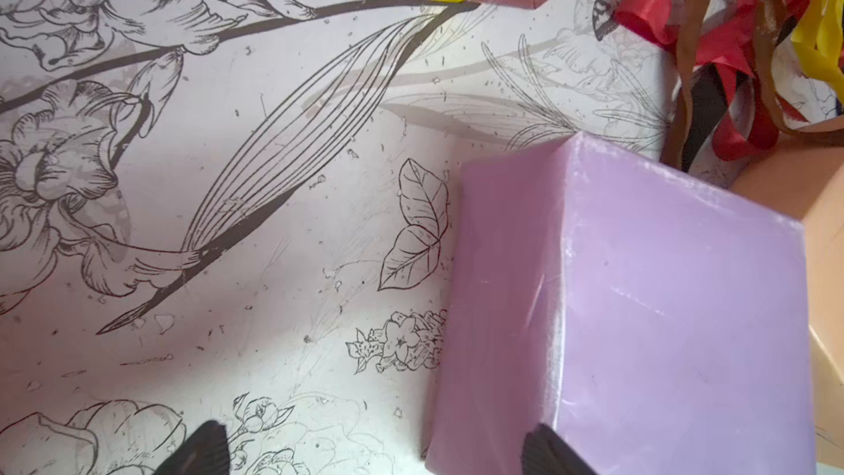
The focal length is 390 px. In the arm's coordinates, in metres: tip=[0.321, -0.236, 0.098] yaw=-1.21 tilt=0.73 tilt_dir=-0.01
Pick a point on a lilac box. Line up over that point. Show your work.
Lilac box: pixel (654, 334)
Where the gripper would land: (320, 383)
Error right in the picture ~ 0.106 m
Error up in the picture ~ 0.021 m
Picture right, in the arm's axes = (cos(yaw), sin(yaw)) = (cos(-1.21), sin(-1.21)) = (0.353, -0.936)
Picture up, in the arm's axes = (-sin(yaw), cos(yaw)) = (0.936, 0.353)
Move = error right * picture right + error up * picture up = 0.106 * (0.353, -0.936) + 0.021 * (0.936, 0.353) = (0.057, -0.092) m
Goal = tip + move = (0.321, -0.236) + (0.057, -0.092) = (0.378, -0.328) m
Distance to move = sqrt(0.057**2 + (-0.092)**2) = 0.108 m
Already lined up (within 0.02 m)? 0.108 >= 0.02, so no
